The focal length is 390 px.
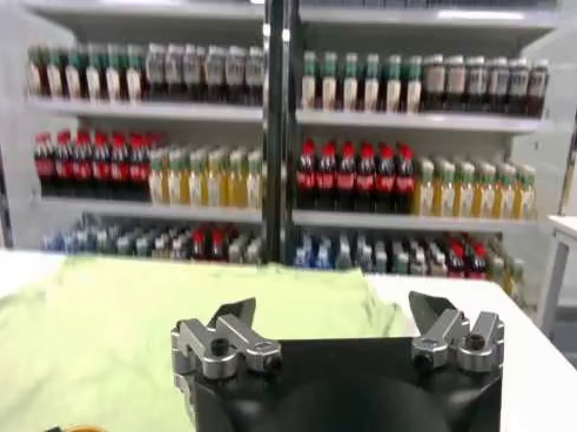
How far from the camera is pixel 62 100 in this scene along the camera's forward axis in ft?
4.181

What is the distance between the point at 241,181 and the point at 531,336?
3.033 feet

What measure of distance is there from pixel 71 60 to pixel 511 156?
1475mm

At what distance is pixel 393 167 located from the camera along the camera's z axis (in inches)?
45.69

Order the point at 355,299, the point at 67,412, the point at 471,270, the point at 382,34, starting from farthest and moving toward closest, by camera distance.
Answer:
the point at 382,34 → the point at 471,270 → the point at 355,299 → the point at 67,412

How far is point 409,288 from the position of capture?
1.716ft

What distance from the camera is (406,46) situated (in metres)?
1.282

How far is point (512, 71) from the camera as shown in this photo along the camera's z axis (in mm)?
1087

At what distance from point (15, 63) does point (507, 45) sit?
173.6cm

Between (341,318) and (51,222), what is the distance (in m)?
1.528

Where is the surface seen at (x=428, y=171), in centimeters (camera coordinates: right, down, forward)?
(42.9, -13.5, 116.0)

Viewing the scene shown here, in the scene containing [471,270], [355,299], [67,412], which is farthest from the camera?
[471,270]

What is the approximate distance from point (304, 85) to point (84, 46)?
0.809 meters

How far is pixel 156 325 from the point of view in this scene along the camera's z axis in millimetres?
427

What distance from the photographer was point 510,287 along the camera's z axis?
112.4cm

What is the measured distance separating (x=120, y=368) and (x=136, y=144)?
100.8cm

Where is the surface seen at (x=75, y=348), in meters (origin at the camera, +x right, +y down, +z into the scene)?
(-0.204, 0.128, 0.393)

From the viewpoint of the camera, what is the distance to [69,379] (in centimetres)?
35.4

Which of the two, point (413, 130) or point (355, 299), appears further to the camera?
point (413, 130)

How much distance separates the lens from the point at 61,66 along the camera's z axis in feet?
4.137

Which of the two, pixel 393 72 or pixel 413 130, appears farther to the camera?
pixel 413 130

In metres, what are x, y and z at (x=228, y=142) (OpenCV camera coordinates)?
(-0.206, -0.257, 1.397)

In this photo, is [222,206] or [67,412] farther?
[222,206]
